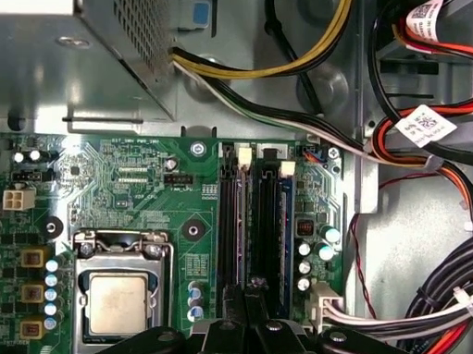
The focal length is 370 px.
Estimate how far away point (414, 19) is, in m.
0.145
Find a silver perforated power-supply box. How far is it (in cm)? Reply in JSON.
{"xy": [48, 25], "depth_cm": 5.9}
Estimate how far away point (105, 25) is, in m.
0.068
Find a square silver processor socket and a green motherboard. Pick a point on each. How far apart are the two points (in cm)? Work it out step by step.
Square silver processor socket: at (116, 309), depth ≈ 18.8 cm
Green motherboard: at (70, 244), depth ≈ 19.3 cm
Offset across the image ≈ 4.1 cm
Depth offset = 19.3 - 18.8 = 0.5 cm
Total distance = √(offset across the image² + depth offset²) = √(4.1² + 0.5²) = 4.1 cm
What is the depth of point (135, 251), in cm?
19.2
